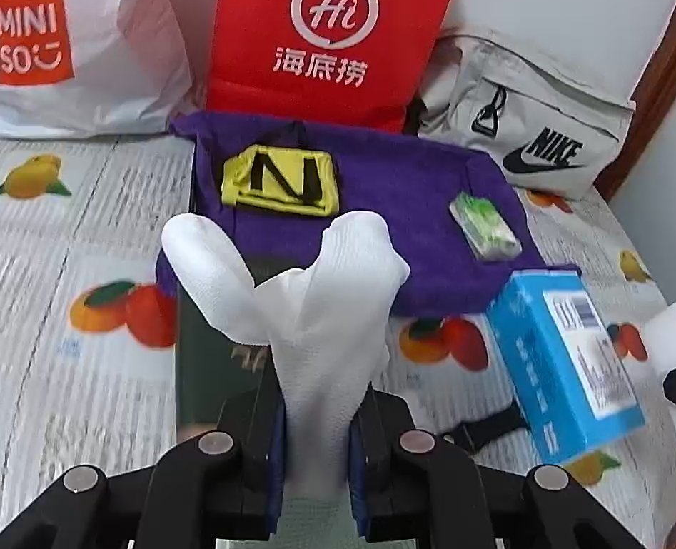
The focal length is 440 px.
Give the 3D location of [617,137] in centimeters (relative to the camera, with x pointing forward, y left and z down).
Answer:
(53.2, -41.7, -19.4)

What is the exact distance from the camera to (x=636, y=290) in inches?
19.50

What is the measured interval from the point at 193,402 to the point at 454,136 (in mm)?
433

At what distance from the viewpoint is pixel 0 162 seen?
32.5 cm

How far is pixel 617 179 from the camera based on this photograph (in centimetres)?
72.3

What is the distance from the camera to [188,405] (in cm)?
20.1

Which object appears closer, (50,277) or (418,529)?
(418,529)

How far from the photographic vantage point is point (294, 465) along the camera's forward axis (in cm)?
10.4

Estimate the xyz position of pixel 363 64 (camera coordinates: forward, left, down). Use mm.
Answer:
(418, -29, -216)

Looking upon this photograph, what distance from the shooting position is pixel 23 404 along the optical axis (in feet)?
0.708

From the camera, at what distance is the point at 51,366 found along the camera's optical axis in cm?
23.9

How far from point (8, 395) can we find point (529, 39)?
2.398 ft

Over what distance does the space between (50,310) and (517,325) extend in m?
0.358

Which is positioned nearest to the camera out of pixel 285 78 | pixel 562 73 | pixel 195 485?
pixel 195 485

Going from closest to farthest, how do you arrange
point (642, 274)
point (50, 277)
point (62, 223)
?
point (50, 277), point (62, 223), point (642, 274)

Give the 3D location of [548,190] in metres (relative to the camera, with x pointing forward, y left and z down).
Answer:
(0.559, -0.297, -0.114)

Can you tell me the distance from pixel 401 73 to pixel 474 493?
0.446m

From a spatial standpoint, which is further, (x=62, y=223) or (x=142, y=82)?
(x=142, y=82)

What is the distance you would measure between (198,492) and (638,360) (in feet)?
1.657

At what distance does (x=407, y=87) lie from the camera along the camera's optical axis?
44.5cm

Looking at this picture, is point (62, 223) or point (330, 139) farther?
point (330, 139)

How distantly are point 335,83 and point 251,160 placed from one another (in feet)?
0.441

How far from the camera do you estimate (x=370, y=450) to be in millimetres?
78
